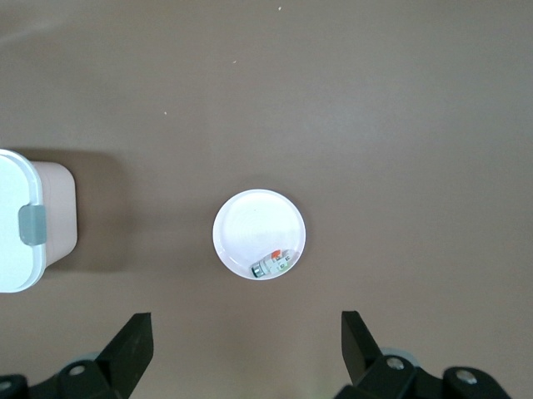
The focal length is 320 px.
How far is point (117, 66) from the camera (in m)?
0.627
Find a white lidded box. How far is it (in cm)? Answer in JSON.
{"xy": [12, 224], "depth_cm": 51.5}
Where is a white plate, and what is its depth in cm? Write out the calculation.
Position in the image: (250, 224)
Edge pixels: (212, 235), (306, 235)
Span in pixels = 306 - 212 = 94 px
Actual span ≈ 18.6 cm
Depth = focal length · actual span / span in pixels = 320 · 18.6 / 94 = 63.3 cm
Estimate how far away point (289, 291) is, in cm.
66.8
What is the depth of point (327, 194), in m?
0.639
